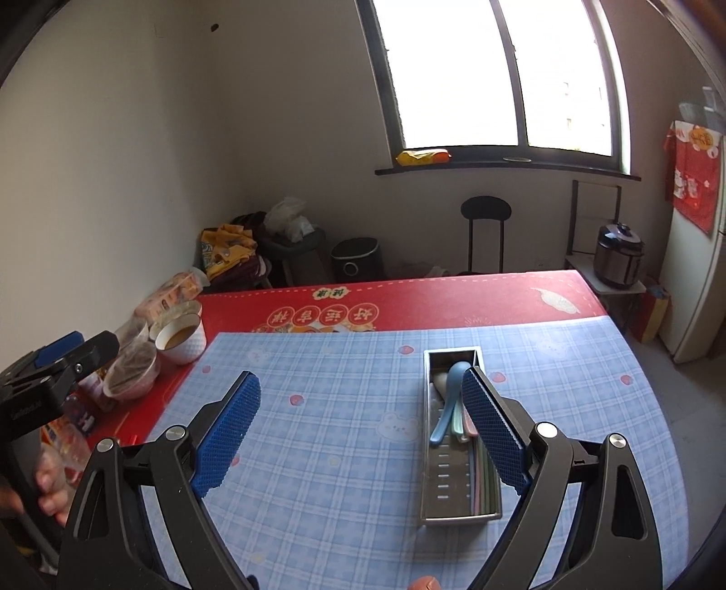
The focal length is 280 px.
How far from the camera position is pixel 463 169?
114.8cm

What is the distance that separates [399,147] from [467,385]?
1.38 meters

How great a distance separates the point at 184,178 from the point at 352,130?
0.81 m

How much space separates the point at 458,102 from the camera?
107.7 cm

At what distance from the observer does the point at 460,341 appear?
511 millimetres

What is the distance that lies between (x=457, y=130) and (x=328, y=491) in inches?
59.47

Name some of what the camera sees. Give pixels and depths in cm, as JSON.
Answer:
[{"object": "spoons", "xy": [449, 404], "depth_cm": 38.7}]

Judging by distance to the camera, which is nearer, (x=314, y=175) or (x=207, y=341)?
(x=207, y=341)

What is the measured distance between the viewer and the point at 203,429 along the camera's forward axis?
73 millimetres

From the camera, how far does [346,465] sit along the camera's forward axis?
1.149 feet

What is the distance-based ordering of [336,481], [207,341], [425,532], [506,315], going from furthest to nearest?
[207,341] → [506,315] → [336,481] → [425,532]

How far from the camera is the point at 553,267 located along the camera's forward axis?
1.31 meters

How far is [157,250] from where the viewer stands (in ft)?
2.91

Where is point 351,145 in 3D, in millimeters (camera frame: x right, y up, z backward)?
(-31, 746, -1195)

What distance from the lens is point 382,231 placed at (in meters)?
1.40

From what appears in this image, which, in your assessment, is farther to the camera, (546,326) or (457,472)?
(546,326)

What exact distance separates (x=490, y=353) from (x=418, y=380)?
145 mm

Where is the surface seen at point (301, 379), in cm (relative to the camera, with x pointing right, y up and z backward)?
(-10.8, -14.8, -51.2)
